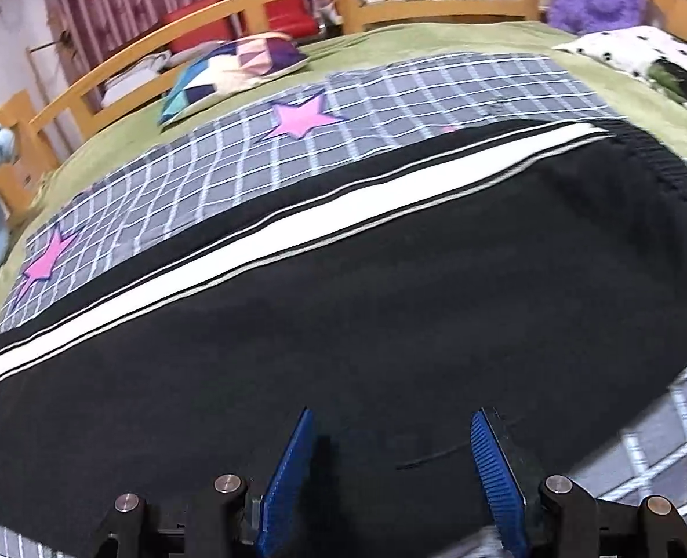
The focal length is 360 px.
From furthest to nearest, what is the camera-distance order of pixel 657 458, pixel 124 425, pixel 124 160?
pixel 124 160, pixel 124 425, pixel 657 458

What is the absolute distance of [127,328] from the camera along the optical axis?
24.8 centimetres

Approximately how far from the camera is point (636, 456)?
0.373 feet

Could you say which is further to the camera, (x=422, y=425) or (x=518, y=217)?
(x=518, y=217)

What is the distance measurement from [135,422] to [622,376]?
28.0 cm

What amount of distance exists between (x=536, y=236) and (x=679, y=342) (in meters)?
0.109

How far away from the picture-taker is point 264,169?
38.4 cm

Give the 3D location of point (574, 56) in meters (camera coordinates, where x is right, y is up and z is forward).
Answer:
(0.542, 0.592, 0.629)

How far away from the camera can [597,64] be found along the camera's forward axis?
1.913 feet

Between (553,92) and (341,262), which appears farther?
(553,92)

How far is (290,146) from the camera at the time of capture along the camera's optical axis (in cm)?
40.7

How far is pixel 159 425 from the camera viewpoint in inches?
7.35

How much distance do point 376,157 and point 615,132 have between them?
0.199m

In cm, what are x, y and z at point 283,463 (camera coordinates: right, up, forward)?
(-1.6, -4.5, 8.0)

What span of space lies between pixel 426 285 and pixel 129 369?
213mm

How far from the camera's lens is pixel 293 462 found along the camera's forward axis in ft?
0.280

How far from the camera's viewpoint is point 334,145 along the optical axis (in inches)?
15.15
